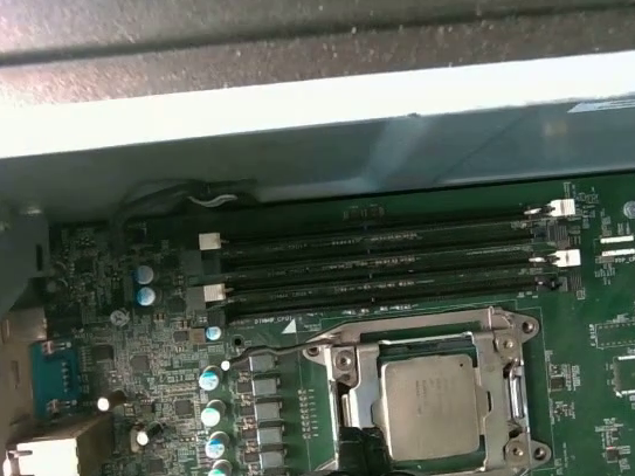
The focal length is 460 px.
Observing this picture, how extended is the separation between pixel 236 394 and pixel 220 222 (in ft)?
0.245

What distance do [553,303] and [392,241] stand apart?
76mm

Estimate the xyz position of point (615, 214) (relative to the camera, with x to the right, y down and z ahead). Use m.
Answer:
(0.132, -0.010, 0.199)

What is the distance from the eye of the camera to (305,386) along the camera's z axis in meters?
0.198

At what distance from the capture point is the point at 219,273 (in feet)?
0.597

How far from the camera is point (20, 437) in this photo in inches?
6.88

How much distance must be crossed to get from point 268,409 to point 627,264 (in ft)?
0.554

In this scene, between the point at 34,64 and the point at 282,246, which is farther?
the point at 282,246

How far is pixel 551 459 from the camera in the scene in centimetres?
19.5

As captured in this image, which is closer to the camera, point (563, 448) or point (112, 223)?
point (112, 223)

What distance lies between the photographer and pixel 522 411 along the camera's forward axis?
0.189m

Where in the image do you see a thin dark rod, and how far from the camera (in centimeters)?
(271, 350), 19.8 centimeters

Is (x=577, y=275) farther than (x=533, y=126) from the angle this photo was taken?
Yes

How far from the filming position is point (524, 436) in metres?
0.190

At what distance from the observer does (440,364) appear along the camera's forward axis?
0.620 ft

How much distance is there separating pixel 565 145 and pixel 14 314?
20.4 cm

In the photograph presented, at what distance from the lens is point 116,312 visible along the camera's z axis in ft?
0.652

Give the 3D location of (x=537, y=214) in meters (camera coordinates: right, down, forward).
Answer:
(0.094, -0.010, 0.194)
